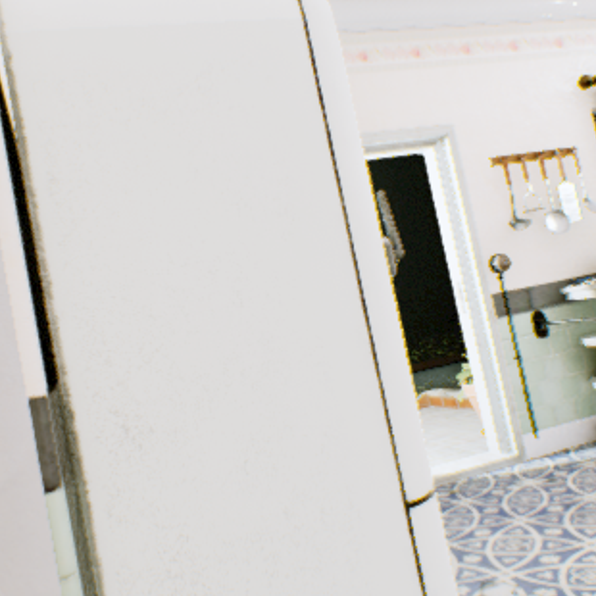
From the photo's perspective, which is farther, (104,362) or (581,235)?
(581,235)

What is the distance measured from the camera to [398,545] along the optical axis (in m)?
1.39

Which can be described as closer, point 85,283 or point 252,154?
point 85,283

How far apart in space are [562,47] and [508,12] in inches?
20.6

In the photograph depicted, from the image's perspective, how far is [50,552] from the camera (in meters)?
1.05

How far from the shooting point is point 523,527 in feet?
10.1

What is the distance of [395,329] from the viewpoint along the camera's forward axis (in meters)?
1.49

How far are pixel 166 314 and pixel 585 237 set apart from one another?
411 centimetres

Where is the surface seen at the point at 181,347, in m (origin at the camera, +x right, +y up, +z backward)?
(-0.25, -0.10, -1.27)

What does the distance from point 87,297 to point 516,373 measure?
3644 millimetres

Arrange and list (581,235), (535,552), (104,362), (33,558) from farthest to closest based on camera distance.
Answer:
(581,235), (535,552), (104,362), (33,558)

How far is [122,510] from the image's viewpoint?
1.19 meters

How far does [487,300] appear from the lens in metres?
4.26

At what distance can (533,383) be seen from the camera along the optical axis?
14.2ft

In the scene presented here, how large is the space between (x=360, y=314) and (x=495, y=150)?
3.43 meters

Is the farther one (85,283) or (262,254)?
(262,254)

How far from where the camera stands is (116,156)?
126cm

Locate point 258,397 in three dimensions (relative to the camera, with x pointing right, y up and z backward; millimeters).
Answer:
(-91, -213, -1313)

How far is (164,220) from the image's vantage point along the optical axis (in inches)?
50.5

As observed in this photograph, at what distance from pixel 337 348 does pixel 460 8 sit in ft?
12.6

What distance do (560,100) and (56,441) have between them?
15.0ft

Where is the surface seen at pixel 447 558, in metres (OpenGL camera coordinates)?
(0.34, -0.61, -1.47)

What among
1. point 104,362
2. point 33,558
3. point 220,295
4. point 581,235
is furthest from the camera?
point 581,235
